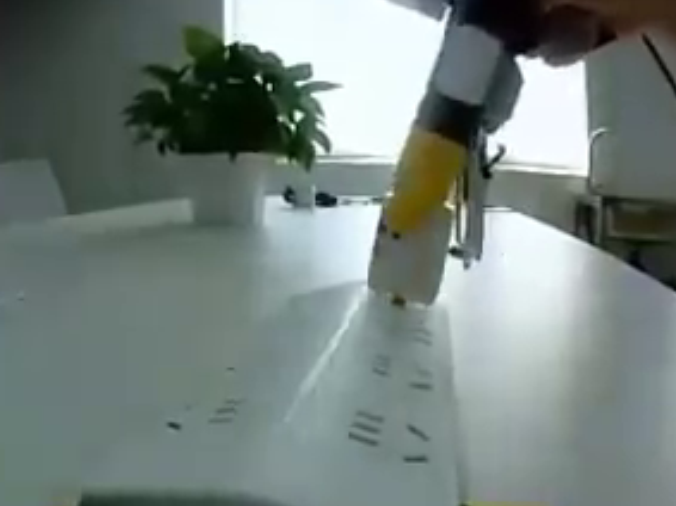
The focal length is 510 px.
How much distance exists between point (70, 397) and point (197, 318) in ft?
0.43

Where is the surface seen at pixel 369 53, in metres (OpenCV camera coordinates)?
(0.180, -0.991, 2.390)

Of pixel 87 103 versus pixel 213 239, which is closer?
pixel 213 239

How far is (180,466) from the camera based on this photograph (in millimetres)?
104

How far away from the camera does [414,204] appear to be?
215mm

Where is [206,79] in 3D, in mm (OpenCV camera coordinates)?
(-226, -312, 845)

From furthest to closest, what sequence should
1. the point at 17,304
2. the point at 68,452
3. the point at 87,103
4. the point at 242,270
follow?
the point at 87,103, the point at 242,270, the point at 17,304, the point at 68,452

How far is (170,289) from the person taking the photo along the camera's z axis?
1.316 ft

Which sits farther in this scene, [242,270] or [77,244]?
[77,244]

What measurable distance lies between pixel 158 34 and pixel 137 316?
8.165 ft

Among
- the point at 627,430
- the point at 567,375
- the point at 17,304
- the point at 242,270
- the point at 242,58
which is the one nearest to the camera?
the point at 627,430

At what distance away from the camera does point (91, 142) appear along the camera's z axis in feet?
8.08

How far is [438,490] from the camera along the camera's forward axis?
0.370ft

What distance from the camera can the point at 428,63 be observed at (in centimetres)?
235.8

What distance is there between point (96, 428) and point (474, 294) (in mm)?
313

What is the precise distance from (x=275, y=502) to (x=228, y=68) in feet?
2.81

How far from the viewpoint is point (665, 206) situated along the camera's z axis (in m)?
2.15

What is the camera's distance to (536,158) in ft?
7.78

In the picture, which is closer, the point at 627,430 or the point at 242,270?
the point at 627,430

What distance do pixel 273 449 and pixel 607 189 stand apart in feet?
8.46

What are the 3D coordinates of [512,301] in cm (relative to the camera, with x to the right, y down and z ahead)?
(14.0, 3.7, 38.6)

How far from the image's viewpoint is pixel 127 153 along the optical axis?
246.4 cm
